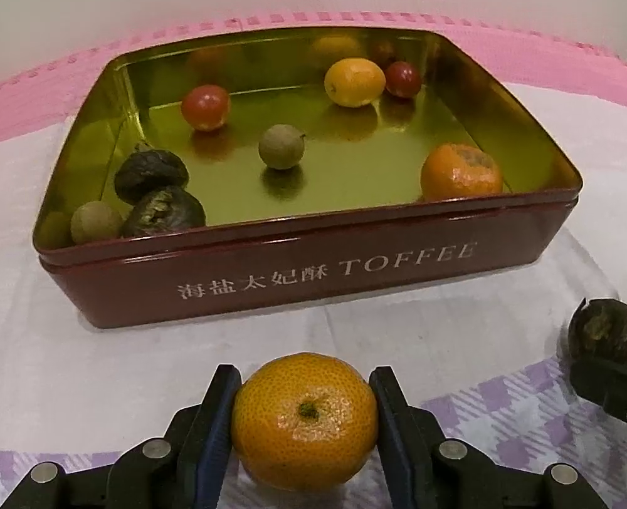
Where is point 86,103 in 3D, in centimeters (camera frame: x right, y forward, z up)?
(-12.0, 17.0, 8.3)

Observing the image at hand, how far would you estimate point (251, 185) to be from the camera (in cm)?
20.1

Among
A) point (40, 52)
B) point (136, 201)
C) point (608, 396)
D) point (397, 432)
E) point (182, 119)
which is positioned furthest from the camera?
point (40, 52)

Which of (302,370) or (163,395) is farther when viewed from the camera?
(163,395)

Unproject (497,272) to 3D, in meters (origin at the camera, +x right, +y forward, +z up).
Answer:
(0.090, 0.173, -0.008)

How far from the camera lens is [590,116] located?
0.293 meters

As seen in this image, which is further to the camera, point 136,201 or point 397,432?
point 136,201

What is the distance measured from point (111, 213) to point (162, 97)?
0.427 feet

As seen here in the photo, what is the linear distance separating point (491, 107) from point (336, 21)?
0.239 meters

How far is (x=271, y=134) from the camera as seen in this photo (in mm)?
194

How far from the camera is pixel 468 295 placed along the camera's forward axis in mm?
165

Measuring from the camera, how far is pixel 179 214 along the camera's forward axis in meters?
0.155

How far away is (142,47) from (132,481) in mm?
395

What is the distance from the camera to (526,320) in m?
0.158

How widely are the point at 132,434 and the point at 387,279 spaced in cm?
11.9

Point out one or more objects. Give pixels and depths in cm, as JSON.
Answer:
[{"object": "dark red toffee tin", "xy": [314, 272], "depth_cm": 14.4}]

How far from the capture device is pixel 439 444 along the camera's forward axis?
77 millimetres

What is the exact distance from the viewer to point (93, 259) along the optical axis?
115 mm
